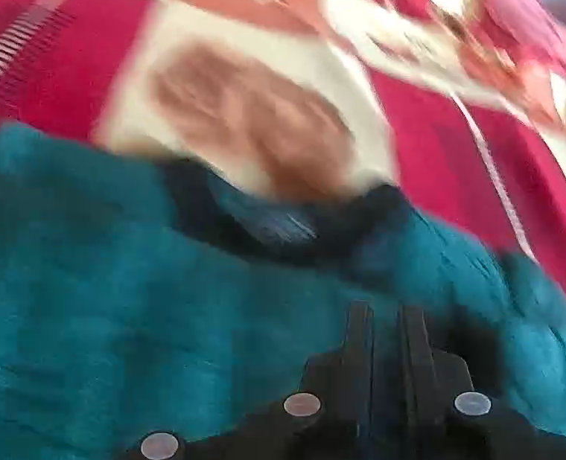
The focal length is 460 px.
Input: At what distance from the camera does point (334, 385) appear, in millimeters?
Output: about 84 mm
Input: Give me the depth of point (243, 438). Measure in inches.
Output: about 2.9 in
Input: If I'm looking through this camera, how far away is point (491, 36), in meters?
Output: about 0.798 m
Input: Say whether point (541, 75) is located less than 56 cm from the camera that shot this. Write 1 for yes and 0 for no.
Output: 0
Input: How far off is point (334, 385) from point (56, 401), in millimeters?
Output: about 142 mm
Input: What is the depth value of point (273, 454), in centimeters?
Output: about 6.8 cm
